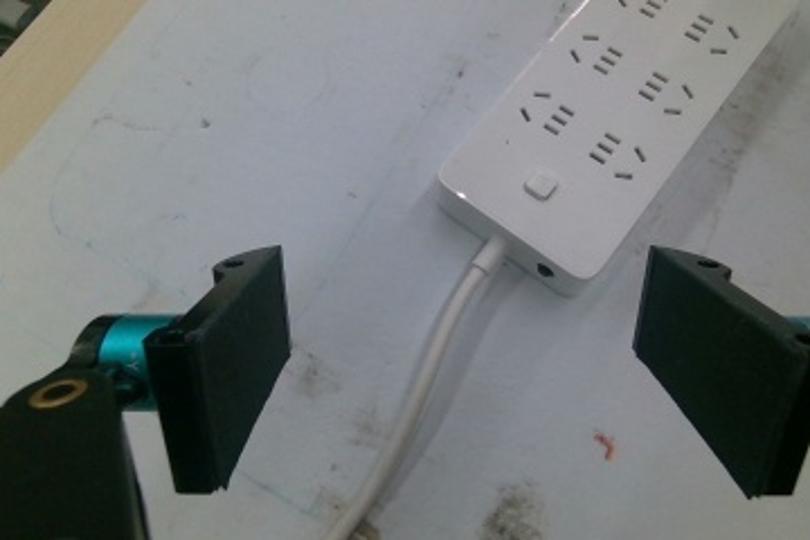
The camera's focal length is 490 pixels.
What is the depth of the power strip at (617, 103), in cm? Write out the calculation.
Real span ≈ 8.3 cm
Edges: (545, 50), (684, 153)
Apparent span = √((684 - 545)² + (153 - 50)²) = 173 px
Distance = focal length · real span / apparent span = 490 · 8.3 / 173 = 23.5 cm
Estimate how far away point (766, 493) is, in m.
0.075
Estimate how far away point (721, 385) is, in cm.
8.3
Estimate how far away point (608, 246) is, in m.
0.211
